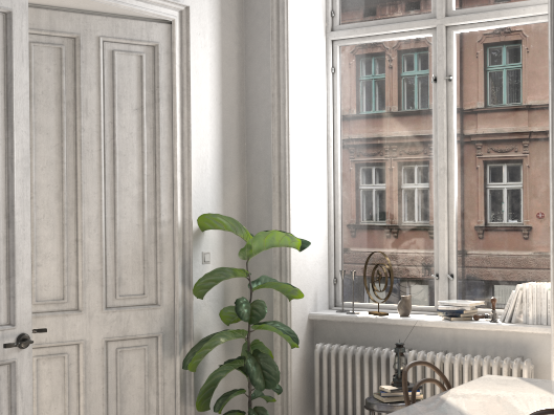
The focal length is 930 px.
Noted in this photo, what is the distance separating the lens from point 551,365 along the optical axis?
5.13m

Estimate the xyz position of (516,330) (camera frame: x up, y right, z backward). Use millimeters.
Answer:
(-738, 1435, -5462)

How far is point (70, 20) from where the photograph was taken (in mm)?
5486

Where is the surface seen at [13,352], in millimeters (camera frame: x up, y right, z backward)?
(-737, -1333, -4836)

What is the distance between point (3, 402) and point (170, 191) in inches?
64.4

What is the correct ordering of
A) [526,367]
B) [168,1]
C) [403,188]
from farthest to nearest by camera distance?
[403,188] > [168,1] > [526,367]

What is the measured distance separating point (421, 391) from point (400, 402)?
42 cm

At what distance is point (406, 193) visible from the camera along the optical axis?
20.5 feet

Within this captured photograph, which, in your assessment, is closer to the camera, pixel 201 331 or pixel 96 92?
pixel 96 92

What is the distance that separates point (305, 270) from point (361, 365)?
0.75 m

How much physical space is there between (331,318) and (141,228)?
4.67 ft

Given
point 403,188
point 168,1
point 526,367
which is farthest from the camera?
point 403,188

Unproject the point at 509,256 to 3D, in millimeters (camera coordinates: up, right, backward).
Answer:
(-310, 1478, -5807)

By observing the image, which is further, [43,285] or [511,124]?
[511,124]

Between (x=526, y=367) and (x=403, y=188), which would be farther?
(x=403, y=188)

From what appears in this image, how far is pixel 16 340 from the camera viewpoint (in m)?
4.85

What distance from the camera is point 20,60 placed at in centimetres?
490

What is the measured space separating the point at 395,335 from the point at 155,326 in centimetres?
154

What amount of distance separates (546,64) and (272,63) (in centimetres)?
178

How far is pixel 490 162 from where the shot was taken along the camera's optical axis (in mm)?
5882

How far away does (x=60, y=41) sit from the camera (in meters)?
5.48

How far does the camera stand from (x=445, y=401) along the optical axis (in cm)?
409

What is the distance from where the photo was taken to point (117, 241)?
18.5ft
